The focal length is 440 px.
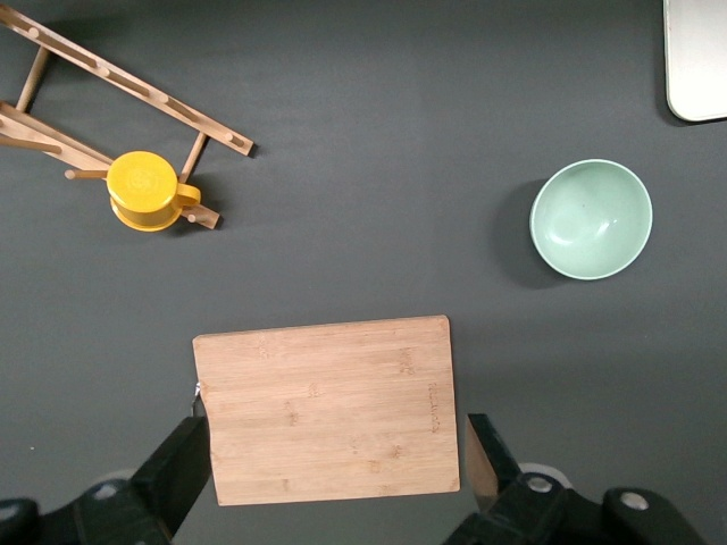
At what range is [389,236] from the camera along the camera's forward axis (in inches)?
21.85

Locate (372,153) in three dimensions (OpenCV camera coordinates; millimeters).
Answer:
(6, -152, 543)

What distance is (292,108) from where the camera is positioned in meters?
0.538

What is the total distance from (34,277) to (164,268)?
176mm

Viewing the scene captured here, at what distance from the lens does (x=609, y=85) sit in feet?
1.720

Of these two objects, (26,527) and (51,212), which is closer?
(26,527)

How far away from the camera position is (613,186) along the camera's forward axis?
0.508 m

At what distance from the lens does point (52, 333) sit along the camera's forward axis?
58.5 cm

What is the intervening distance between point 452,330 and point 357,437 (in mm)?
188

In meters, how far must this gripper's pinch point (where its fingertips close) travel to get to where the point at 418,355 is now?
0.403

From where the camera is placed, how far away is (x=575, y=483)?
0.588m

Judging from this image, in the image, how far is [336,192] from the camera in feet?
1.804

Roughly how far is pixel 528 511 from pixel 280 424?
52.5 centimetres

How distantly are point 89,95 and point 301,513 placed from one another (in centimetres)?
61.3

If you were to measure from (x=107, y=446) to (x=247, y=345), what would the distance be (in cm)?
25.5

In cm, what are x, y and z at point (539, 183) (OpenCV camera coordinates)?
(21.2, -11.6, 54.1)

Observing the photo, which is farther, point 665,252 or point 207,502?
point 207,502

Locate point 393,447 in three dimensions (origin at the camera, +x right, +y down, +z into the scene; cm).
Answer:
(3.5, 22.4, 57.7)

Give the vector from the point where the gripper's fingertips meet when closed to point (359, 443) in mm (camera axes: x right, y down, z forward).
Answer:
(1, 156, 413)

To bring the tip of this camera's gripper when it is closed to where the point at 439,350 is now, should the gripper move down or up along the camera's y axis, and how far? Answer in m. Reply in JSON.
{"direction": "down", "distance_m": 0.030}

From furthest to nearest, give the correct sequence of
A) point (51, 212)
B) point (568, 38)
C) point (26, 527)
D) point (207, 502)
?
1. point (207, 502)
2. point (51, 212)
3. point (568, 38)
4. point (26, 527)

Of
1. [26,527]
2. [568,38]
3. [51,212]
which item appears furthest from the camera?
[51,212]

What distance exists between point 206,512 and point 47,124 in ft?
1.817

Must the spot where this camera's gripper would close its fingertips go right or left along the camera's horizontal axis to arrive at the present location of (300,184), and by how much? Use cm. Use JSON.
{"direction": "left", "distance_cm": 7.3}

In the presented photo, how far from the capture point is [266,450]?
58.4 centimetres

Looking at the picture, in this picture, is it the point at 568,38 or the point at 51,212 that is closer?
the point at 568,38

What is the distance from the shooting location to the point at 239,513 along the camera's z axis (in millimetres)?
609
